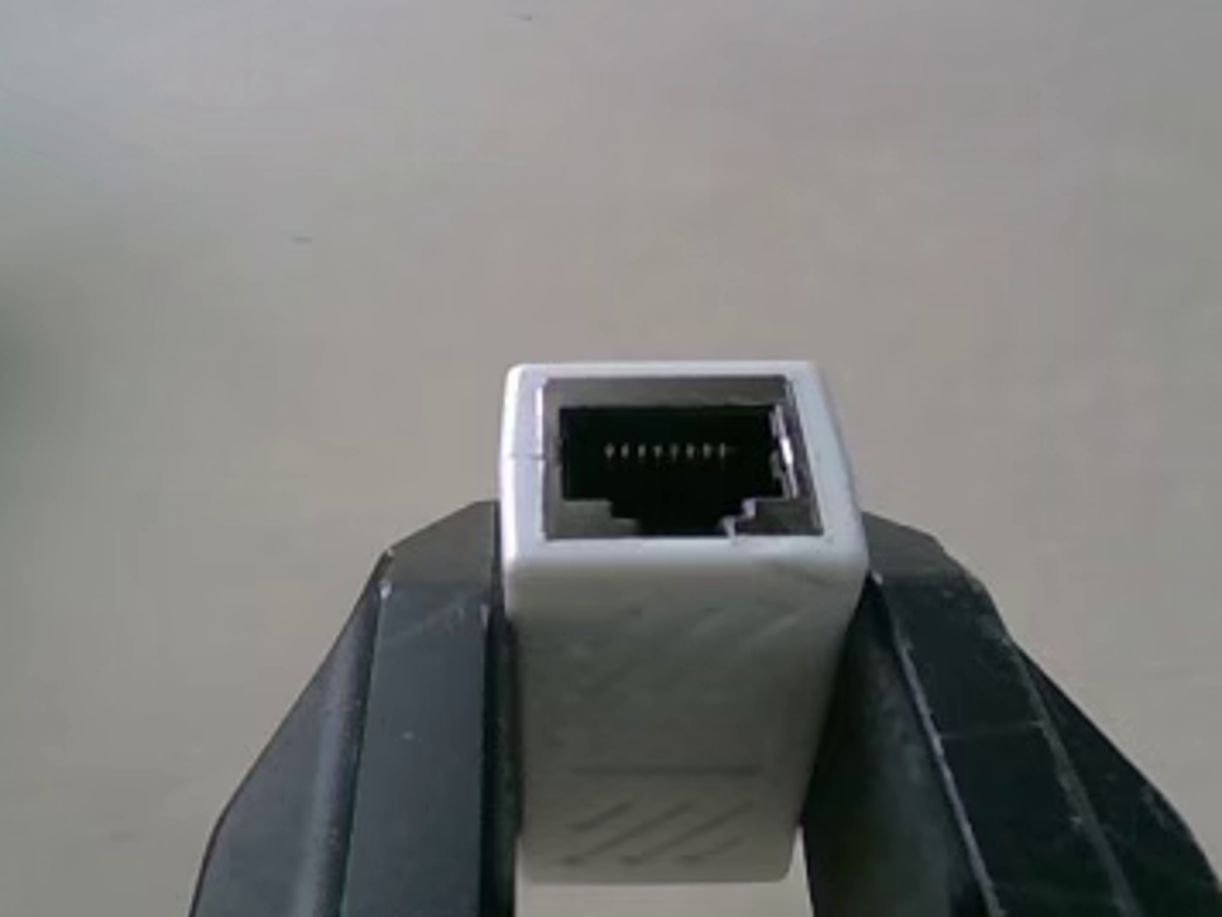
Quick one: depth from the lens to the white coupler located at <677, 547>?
about 7.6 cm
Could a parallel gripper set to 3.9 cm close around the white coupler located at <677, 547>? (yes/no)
yes
